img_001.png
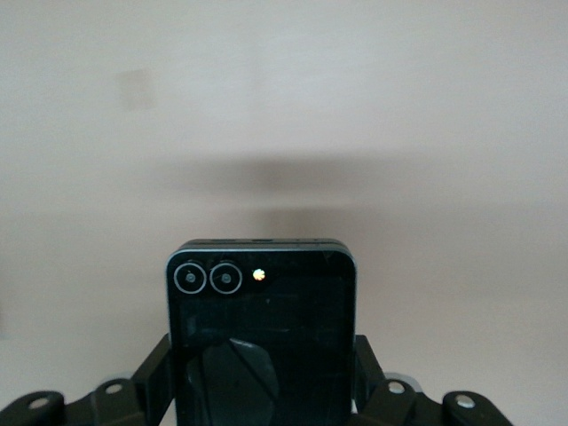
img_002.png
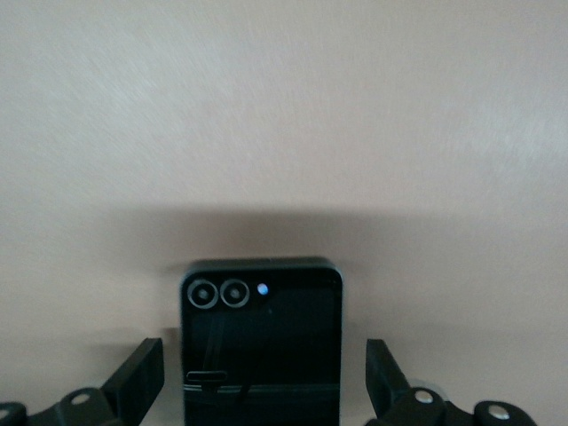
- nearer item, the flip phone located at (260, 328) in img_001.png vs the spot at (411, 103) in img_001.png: The flip phone located at (260, 328) in img_001.png
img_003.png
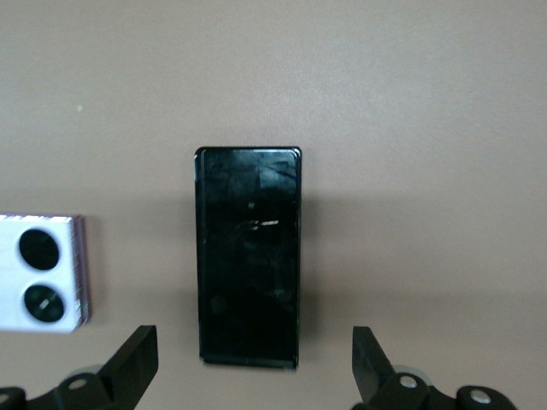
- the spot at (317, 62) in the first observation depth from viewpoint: 10.4in
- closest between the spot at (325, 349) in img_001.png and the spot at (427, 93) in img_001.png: The spot at (325, 349) in img_001.png
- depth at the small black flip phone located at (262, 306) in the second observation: 5.8in
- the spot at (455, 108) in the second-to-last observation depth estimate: 6.5in
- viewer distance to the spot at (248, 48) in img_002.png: 5.8in
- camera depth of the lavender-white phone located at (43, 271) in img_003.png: 9.1in
